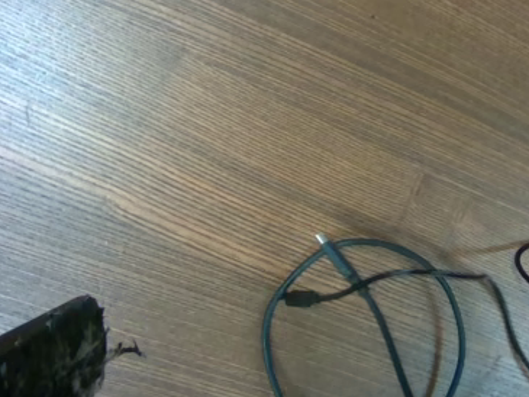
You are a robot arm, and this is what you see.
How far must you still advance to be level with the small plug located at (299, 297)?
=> 5.8 inches
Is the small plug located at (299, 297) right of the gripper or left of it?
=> left
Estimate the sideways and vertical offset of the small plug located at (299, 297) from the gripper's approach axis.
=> 0.8 inches left, 5.0 inches down
